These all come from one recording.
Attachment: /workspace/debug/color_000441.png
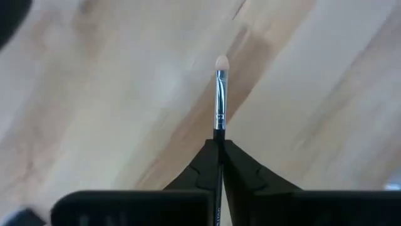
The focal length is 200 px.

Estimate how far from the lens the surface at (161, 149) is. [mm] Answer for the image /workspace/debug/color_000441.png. It's about 151 mm away.
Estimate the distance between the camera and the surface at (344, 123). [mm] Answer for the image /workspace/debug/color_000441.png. 142 mm from the camera.
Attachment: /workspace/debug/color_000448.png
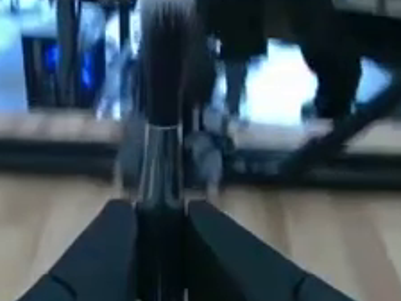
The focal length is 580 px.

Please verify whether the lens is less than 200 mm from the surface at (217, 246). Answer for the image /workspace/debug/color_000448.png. Yes.
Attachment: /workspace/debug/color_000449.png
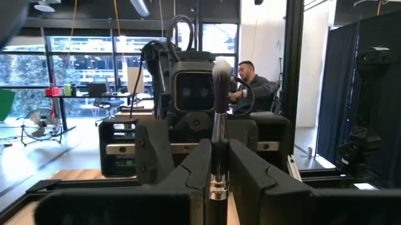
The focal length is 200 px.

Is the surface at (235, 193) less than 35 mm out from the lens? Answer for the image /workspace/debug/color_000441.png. No.
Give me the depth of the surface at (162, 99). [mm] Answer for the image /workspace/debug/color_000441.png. Maybe 147 mm.
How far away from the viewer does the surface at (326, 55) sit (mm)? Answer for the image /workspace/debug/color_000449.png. Roughly 2556 mm.
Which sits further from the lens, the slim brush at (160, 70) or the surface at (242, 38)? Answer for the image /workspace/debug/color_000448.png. The surface at (242, 38) is deeper.
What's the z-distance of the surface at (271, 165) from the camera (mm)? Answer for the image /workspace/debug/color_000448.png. Estimated at 690 mm.
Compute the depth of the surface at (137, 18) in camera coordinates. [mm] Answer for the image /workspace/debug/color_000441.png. Its depth is about 143 mm.
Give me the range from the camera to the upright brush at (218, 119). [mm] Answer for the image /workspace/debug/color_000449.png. Maybe 98 mm.
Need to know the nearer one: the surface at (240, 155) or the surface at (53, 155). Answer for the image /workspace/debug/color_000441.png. The surface at (240, 155) is nearer.
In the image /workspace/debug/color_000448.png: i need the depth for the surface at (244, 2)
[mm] The camera is 310 mm from the surface at (244, 2).
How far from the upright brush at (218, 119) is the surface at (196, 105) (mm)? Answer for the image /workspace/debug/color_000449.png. Around 107 mm, point to point.
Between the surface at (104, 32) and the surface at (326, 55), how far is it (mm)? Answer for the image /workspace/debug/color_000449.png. ~3881 mm
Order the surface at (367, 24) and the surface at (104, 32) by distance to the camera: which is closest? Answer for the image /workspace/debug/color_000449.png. I'd say the surface at (367, 24).
